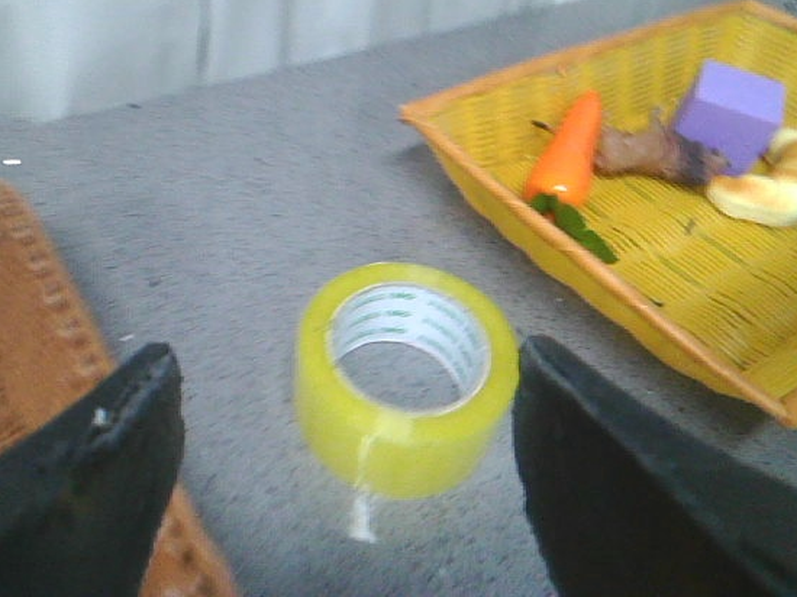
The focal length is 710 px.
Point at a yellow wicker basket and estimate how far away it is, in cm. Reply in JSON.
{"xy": [704, 286], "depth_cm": 46.3}
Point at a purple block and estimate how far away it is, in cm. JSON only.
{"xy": [731, 110], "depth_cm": 51.8}
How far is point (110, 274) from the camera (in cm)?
42.0
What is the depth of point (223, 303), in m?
0.416
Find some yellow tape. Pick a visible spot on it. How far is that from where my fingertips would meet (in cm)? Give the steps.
Where the fingertips would meet: pixel (344, 423), depth ≈ 11.6 cm
Yellow tape: pixel (399, 452), depth ≈ 32.2 cm
Ahead = object depth − fingertip depth = 32.2 − 11.6 = 20.6 cm
Right of the fingertips ≈ 2.4 cm
Down from the fingertips ≈ 7.1 cm
Distance = √(ahead² + right² + down²) = √(20.6² + 2.4² + 7.1²) = 21.9 cm
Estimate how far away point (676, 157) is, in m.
0.522
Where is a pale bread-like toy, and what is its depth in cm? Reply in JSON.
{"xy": [775, 197], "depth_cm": 49.9}
